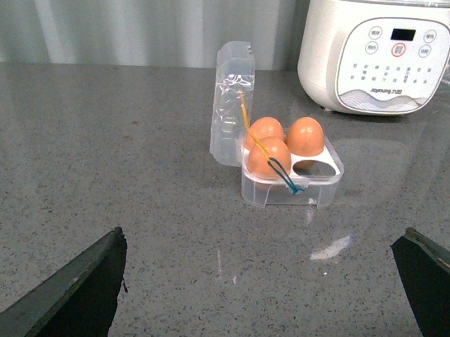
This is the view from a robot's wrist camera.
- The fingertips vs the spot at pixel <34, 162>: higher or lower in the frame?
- In the frame, the fingertips appear lower than the spot at pixel <34, 162>.
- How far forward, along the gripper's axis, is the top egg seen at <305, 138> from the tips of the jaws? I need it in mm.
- Roughly 238 mm ahead of the tips.
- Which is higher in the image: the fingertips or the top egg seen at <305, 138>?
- In the image, the top egg seen at <305, 138> appears higher than the fingertips.
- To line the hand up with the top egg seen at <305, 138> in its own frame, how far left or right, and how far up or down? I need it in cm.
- Move 7.0 cm to the right and 7.4 cm down.
